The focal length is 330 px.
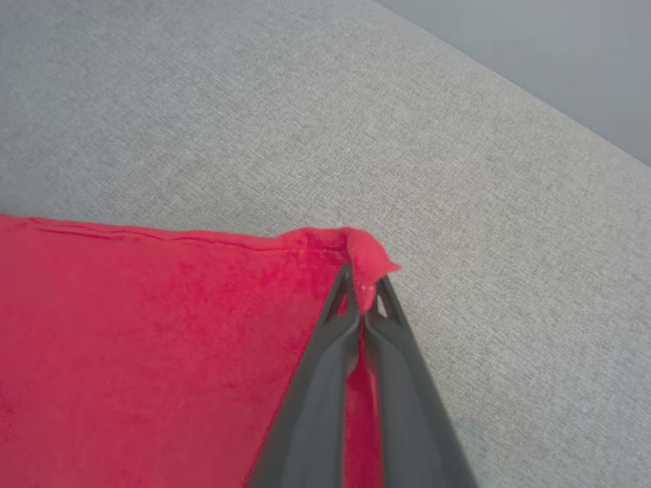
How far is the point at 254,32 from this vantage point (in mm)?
242

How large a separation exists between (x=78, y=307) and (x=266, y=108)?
6.13 inches

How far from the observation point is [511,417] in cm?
17.0

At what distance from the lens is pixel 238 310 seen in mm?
171

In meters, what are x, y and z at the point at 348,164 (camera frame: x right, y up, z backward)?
(0.015, 0.050, -0.210)

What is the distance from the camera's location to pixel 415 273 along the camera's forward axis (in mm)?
190

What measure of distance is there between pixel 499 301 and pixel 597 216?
0.317 ft

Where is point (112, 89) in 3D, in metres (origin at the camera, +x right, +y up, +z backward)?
(-0.142, 0.103, -0.227)

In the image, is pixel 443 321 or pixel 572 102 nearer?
pixel 443 321

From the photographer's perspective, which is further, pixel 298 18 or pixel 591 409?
pixel 298 18

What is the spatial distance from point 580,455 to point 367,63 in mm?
277

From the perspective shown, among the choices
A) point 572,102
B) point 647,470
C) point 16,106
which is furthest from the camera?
point 572,102

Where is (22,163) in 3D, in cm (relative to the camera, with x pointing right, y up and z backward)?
(-19.3, 5.1, -21.6)

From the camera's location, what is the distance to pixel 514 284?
189 millimetres

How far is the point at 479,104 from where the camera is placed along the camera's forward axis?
0.232 meters

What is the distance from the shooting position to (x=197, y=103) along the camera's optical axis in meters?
0.222

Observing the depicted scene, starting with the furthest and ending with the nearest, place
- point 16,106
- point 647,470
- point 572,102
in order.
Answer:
point 572,102 > point 16,106 > point 647,470

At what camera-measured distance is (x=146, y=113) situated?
0.221 m

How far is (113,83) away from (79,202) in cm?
8.6

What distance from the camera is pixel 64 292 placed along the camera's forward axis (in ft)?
0.571

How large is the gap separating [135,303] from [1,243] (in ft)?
0.259

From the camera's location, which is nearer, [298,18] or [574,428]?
[574,428]
